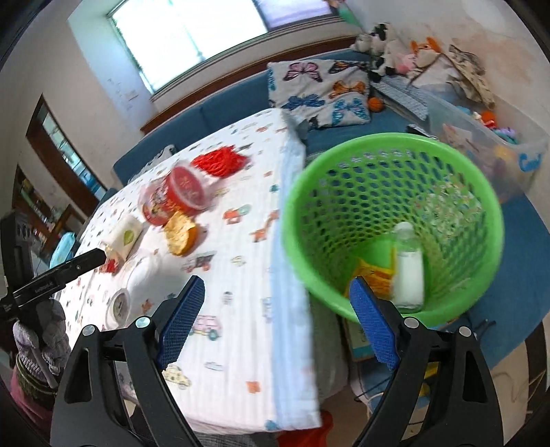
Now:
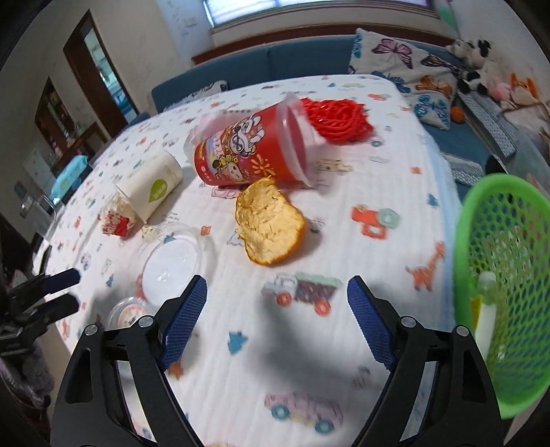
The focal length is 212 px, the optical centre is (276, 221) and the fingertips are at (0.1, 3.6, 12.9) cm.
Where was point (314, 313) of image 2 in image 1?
[202, 270]
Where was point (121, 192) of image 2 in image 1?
[106, 244]
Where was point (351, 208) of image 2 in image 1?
[224, 212]
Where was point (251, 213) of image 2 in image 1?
[175, 233]
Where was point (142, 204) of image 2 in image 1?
[120, 247]
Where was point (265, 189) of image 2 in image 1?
[179, 218]
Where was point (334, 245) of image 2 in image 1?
[213, 235]
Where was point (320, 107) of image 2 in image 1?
[203, 159]
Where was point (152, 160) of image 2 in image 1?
[121, 222]
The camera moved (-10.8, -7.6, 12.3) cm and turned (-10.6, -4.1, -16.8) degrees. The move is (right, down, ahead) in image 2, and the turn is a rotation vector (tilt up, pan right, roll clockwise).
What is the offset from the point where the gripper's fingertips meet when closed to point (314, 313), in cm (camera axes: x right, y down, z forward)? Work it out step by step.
Same point in image 1: (202, 270)
Lens distortion: small
Without the rotation = (202, 270) rotated by (10.6, 4.1, 16.8) degrees = (215, 210)
Disparity in y = 210 - 313 = -103 px
Pixels from centre = 210 - 221 = -11 px
Depth = (focal length × move down - pixels from centre × move ahead) / disparity = (212 × (-7.6) - (-11) × 12.3) / (-103) = (-1611.2 - (-135.3)) / (-103) = -1475.9 / (-103) = 14.3 cm
Right of the camera ≈ 2.8 cm
Down from the camera ≈ 6.8 cm
Offset = (right, down, depth) - fingertips = (2.8, 6.8, 14.3) - (0.1, 3.6, 12.9) = (2.7, 3.2, 1.4) cm
Between the fingers? no
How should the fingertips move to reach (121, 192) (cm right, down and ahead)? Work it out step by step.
Same point in image 1: (106, 244)
Lens distortion: too large to triangulate
Depth by eye ≈ 19.8 cm
Right of the camera ≈ -18.3 cm
Down from the camera ≈ -3.4 cm
Offset = (right, down, depth) - fingertips = (-18.3, -3.4, 19.8) - (0.1, 3.6, 12.9) = (-18.4, -7.0, 6.9) cm
Between the fingers? no
